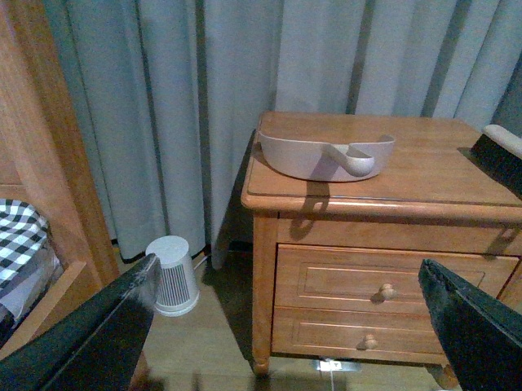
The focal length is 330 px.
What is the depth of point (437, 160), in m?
0.562
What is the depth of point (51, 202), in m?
0.436
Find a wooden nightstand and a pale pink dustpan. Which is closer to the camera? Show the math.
Wooden nightstand: pixel (341, 248), depth ≈ 50.7 cm
Pale pink dustpan: pixel (312, 160), depth ≈ 46.0 cm
Compare the depths: 46.0 < 50.7
Closer to the camera: pale pink dustpan
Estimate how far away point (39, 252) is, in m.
0.415
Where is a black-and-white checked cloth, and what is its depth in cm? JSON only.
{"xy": [22, 226], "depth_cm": 41.7}
